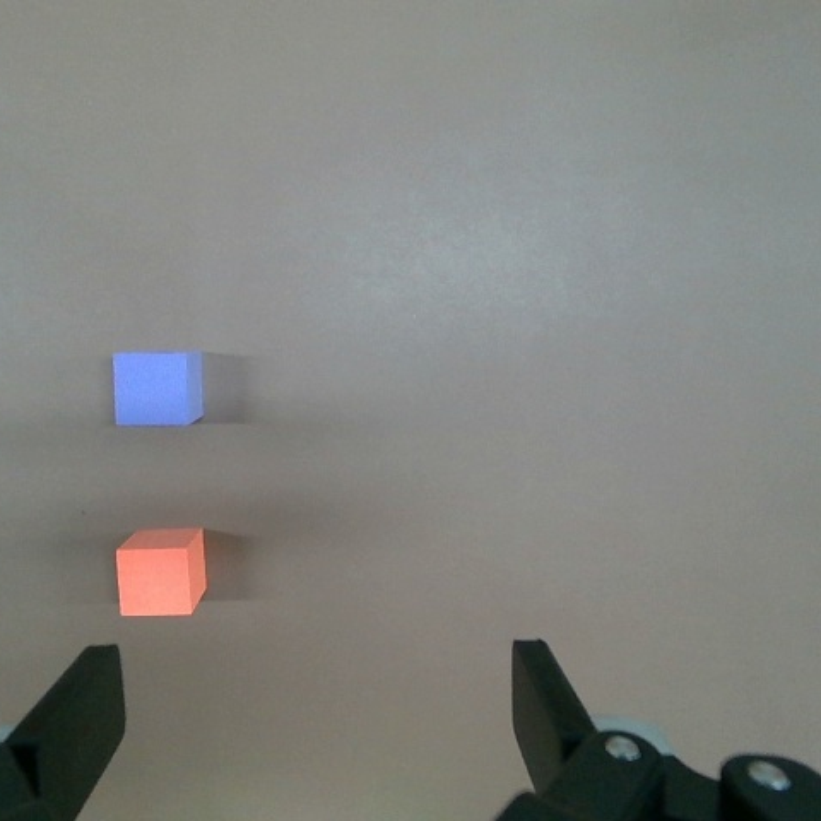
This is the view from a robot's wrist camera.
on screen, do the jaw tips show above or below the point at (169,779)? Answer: above
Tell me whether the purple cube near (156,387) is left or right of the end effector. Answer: left
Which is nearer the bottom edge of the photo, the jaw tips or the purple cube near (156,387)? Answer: the jaw tips
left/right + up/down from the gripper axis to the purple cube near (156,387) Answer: left 0.153 metres and up 0.037 metres
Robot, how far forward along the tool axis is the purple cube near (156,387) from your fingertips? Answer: 0.385 metres
